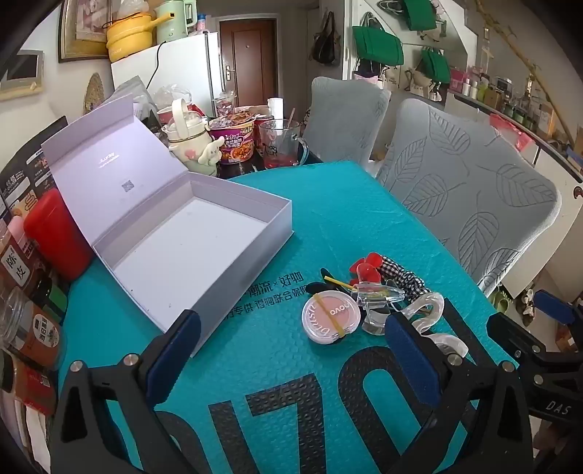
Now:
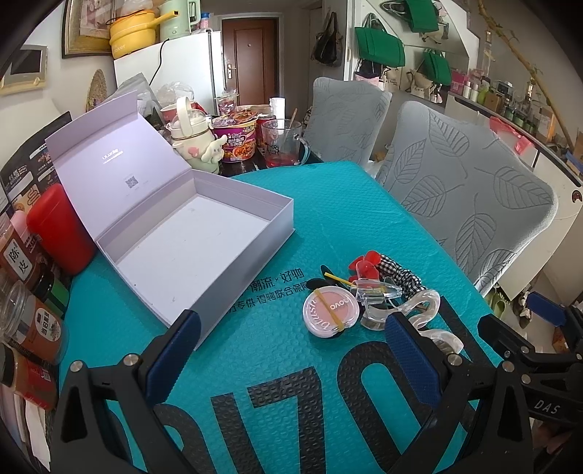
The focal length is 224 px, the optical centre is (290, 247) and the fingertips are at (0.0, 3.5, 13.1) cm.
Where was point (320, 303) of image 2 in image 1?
[319, 308]
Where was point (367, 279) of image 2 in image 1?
[368, 283]
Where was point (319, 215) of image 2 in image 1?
[318, 216]
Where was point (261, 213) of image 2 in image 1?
[259, 215]
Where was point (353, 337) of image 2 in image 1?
[354, 342]
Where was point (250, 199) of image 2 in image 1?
[248, 201]
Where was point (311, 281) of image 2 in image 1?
[310, 285]
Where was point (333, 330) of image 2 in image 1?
[334, 336]
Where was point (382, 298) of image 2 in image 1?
[383, 302]
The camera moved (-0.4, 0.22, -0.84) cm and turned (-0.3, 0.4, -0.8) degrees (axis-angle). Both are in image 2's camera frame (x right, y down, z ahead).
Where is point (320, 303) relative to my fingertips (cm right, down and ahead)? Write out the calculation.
Same point in image 1: (319, 308)
Lens distortion: small
Corrected for the turn = (319, 308) rotated by (0.3, -0.4, 0.8) degrees = (317, 307)
Disparity in y = 307 − 303 = 4 px, too small to triangulate
Depth by eye ≈ 21.3 cm
Right of the camera ≈ 2.9 cm
Down from the camera ≈ 5.5 cm
From the fingertips = (right, down, depth) − fingertips = (2.9, 5.5, 21.3) − (0.0, 3.5, 13.1) = (2.9, 2.0, 8.2) cm
Would closing now pinch that exact spot? no
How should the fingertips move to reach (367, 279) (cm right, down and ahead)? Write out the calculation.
Same point in image 1: (368, 283)
Lens distortion: small
Corrected for the turn = (368, 283) rotated by (0.3, -0.4, 0.8) degrees = (366, 283)
Disparity in y = 283 − 279 = 4 px, too small to triangulate
Depth by eye ≈ 22.2 cm
Right of the camera ≈ 8.0 cm
Down from the camera ≈ 3.4 cm
From the fingertips = (right, down, depth) − fingertips = (8.0, 3.4, 22.2) − (0.0, 3.5, 13.1) = (8.0, -0.1, 9.1) cm
Would closing now pinch that exact spot? no
